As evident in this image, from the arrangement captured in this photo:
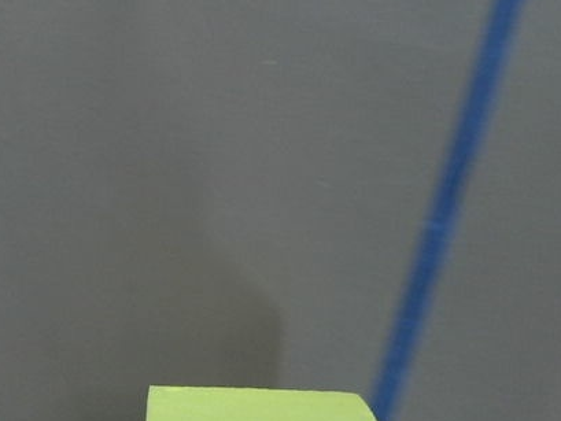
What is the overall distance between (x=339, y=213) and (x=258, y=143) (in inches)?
1.31

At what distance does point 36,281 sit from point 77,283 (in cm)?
1.2

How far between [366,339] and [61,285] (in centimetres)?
9.6

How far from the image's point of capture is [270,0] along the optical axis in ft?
0.613

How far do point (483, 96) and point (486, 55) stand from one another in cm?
1.3

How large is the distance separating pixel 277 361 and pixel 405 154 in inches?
2.97

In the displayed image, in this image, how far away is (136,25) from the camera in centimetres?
18.0

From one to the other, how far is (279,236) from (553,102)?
0.315 feet

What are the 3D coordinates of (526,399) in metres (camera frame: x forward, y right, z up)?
(0.217, 0.080, -0.062)

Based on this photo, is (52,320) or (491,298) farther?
(491,298)

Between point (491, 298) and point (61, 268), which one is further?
point (491, 298)

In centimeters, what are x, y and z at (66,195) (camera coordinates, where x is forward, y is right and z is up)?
(18.2, -6.3, 0.4)

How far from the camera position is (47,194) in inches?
7.14

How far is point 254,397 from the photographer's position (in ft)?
0.485

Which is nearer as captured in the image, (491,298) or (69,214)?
(69,214)

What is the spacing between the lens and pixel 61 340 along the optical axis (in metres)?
0.187

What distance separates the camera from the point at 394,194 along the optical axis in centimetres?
20.1

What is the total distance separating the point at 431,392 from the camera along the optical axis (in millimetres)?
211

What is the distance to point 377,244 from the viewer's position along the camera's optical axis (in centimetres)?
20.2

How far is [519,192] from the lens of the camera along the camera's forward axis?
208 mm

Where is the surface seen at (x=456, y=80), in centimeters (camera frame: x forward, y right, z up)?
(20.0, 5.4, 4.0)
